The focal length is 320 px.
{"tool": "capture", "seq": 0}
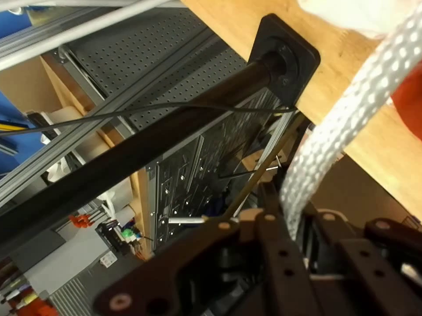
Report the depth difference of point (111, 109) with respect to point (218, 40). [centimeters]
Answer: -29.0
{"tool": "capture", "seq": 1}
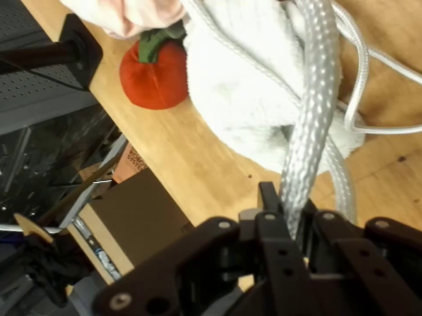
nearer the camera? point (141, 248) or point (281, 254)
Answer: point (281, 254)
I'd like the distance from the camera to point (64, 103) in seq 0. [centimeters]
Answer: 120.3
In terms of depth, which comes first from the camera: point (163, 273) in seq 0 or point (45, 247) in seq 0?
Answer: point (163, 273) in seq 0
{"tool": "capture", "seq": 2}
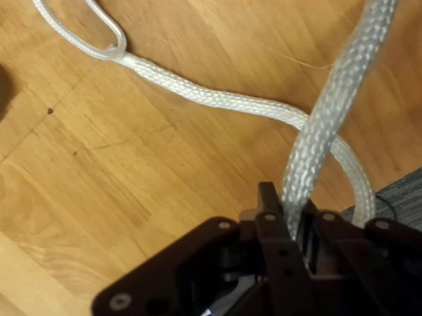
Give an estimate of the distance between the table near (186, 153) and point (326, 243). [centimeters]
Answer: 19.2
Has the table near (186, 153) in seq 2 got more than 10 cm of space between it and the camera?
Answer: yes
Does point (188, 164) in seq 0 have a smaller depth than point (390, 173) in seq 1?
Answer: no
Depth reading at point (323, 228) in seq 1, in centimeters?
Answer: 11.9
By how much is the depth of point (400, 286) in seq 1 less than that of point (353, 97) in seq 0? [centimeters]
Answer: 3.8
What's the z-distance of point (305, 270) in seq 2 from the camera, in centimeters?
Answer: 8.8
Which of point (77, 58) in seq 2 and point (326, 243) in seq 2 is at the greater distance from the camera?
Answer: point (77, 58) in seq 2
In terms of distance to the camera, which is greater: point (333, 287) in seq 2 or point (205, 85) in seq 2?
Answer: point (205, 85) in seq 2
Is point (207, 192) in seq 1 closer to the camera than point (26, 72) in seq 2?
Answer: no
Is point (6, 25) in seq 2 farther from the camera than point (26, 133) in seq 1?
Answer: no
